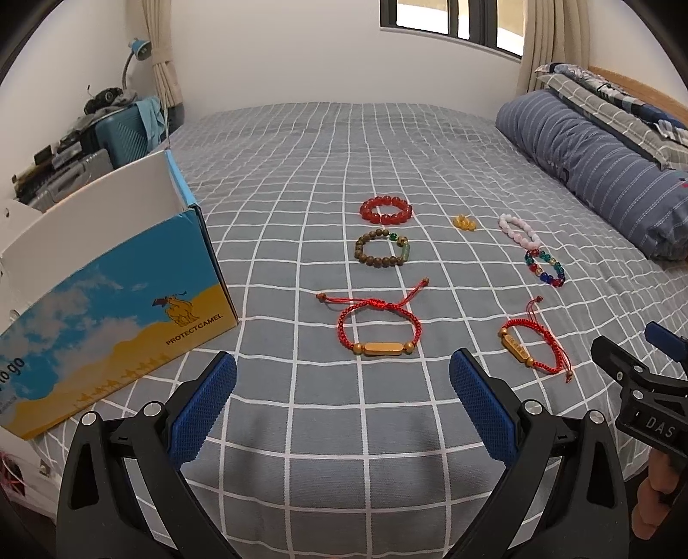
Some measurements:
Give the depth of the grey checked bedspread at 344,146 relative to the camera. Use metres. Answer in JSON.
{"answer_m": 0.634}
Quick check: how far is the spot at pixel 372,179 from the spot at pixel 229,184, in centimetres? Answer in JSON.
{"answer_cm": 27.4}
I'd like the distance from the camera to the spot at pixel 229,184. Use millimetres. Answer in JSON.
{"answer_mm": 456}
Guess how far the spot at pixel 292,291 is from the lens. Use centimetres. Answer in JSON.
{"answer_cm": 24.2}
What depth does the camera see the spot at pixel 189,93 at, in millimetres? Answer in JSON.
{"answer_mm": 889}
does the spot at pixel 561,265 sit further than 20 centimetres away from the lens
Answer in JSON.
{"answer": true}
